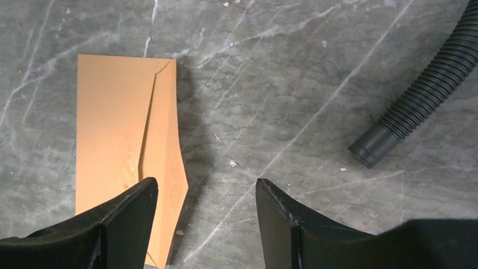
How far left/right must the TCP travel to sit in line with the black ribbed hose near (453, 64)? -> 17 cm right, roughly.
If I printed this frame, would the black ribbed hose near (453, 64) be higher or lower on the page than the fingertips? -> In the frame, the black ribbed hose near (453, 64) appears higher than the fingertips.
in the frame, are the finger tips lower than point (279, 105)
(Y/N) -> Y.
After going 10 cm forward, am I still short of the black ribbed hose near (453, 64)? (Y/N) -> N
